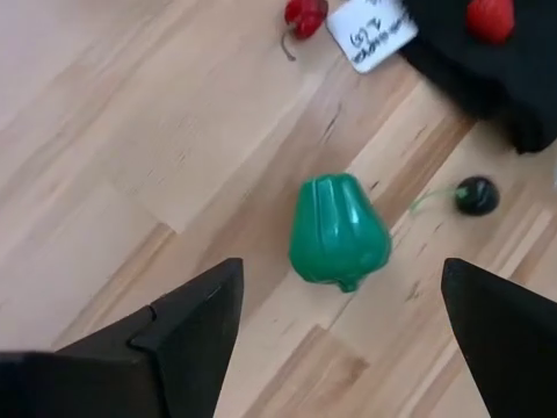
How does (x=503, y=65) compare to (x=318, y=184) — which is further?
(x=503, y=65)

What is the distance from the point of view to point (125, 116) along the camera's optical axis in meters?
0.187

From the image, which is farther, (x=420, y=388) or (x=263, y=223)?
(x=420, y=388)

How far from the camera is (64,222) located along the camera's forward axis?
0.185 meters

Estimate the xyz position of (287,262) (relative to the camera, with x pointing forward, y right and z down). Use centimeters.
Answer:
(20.5, 0.5, 2.9)

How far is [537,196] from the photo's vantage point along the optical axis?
9.15 inches

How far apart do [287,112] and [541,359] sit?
163 millimetres

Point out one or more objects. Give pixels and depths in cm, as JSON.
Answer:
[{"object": "green pepper", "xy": [338, 233], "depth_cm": 17.0}, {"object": "dark berry", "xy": [477, 196], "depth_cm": 20.4}, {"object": "white tag", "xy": [371, 34], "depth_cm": 20.2}]

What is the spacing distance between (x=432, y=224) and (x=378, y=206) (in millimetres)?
38

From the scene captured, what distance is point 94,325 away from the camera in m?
0.191

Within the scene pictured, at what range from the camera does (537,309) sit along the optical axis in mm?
68

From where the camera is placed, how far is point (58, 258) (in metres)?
0.186

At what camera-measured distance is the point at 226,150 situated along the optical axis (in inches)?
7.72

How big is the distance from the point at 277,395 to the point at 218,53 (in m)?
0.185

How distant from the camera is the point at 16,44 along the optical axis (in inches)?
6.97

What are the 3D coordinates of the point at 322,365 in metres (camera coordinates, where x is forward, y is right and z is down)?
(0.213, 0.025, 0.090)

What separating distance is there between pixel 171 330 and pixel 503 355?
0.067 m

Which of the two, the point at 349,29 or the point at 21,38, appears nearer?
the point at 21,38
